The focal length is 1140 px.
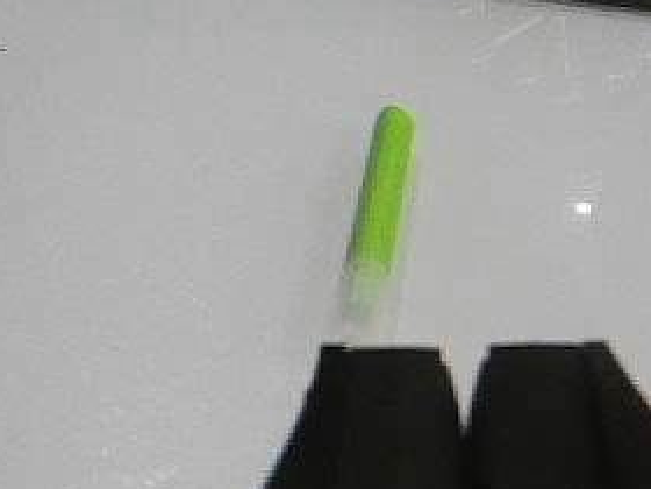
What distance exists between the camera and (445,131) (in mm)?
456

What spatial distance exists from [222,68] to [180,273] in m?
0.14

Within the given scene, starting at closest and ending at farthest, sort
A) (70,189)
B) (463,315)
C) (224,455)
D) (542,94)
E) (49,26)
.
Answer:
(224,455) < (463,315) < (70,189) < (542,94) < (49,26)

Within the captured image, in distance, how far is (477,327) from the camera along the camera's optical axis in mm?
365

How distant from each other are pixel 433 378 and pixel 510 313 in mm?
264

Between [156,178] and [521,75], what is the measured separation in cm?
16.7

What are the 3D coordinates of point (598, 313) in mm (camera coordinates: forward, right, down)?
(370, 89, 23)

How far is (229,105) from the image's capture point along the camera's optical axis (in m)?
0.47

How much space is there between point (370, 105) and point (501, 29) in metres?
0.10

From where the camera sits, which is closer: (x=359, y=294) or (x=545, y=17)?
(x=359, y=294)

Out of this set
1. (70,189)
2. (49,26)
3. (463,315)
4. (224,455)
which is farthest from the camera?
(49,26)

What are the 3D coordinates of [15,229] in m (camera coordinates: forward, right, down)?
(0.408, -0.105, -0.006)

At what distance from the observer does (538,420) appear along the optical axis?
0.10m

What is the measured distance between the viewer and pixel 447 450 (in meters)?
0.10

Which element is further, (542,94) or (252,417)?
(542,94)

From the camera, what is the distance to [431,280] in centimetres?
38.4

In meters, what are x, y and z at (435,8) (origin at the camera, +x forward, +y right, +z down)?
(0.542, 0.053, -0.113)

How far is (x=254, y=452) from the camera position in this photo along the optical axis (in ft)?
1.08

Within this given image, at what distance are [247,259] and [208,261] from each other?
13 millimetres

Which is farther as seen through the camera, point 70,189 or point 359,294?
point 70,189

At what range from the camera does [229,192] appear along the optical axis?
0.42 metres

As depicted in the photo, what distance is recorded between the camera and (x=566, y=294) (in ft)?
1.24

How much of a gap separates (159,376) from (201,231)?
0.07m
